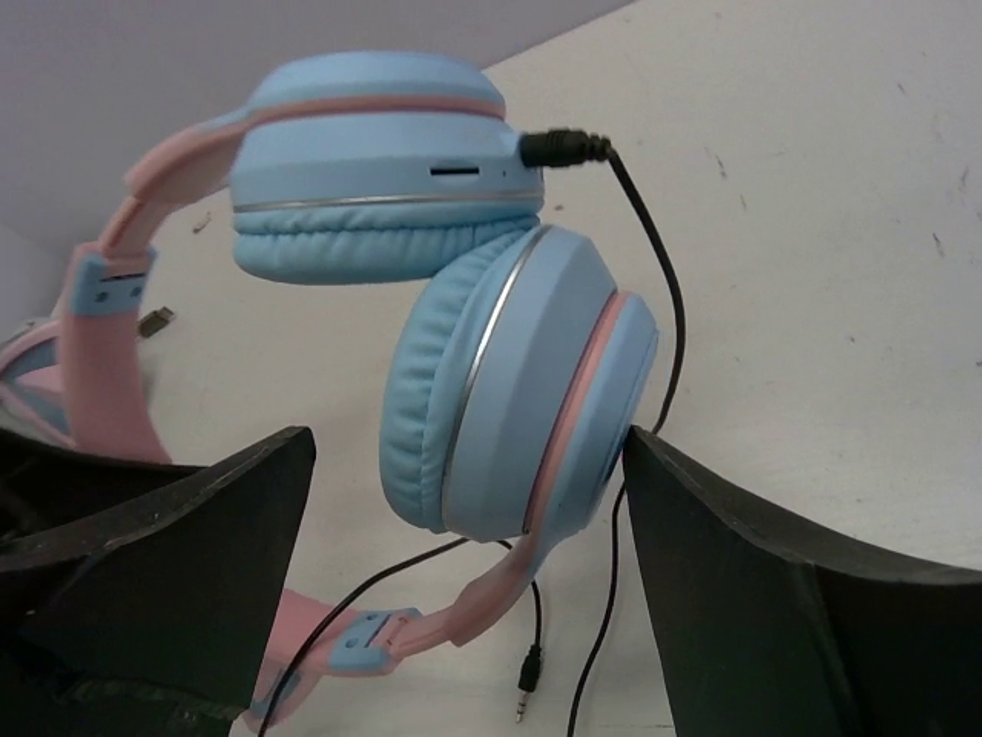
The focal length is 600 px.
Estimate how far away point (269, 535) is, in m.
0.122
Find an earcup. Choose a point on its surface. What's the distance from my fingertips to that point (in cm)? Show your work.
Where the fingertips would meet: at (466, 444), depth ≈ 14.9 cm
Earcup: at (451, 313), depth ≈ 13.8 cm
Ahead = object depth - fingertip depth = 13.8 - 14.9 = -1.1 cm
Right of the fingertips ≈ -0.3 cm
Down from the fingertips ≈ -3.1 cm
Straight-line distance = √(ahead² + right² + down²) = √((-1.1)² + (-0.3)² + (-3.1)²) = 3.3 cm
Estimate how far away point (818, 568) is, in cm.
6.6
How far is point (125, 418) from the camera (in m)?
0.222
